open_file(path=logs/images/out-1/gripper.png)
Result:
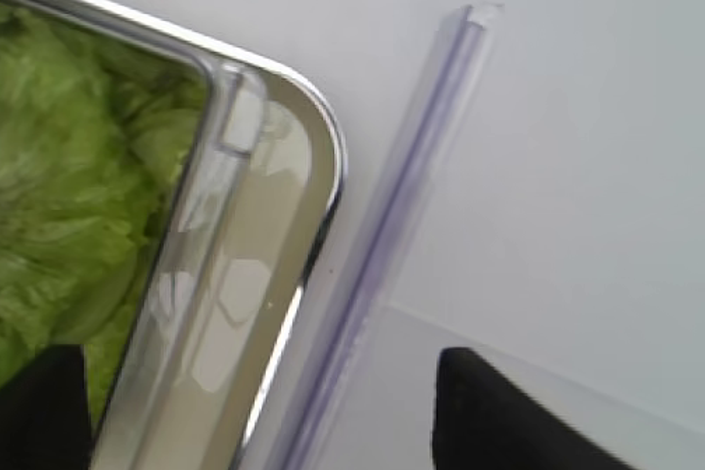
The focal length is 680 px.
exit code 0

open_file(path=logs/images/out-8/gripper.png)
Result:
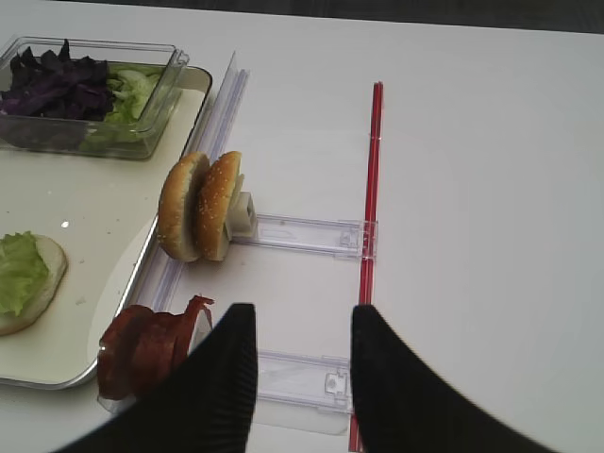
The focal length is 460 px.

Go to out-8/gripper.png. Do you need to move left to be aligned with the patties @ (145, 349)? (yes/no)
Yes
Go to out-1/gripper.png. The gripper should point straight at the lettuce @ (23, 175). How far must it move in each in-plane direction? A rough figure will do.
Left: 7 cm, up: 1 cm
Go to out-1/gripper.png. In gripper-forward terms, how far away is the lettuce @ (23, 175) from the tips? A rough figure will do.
About 9 cm
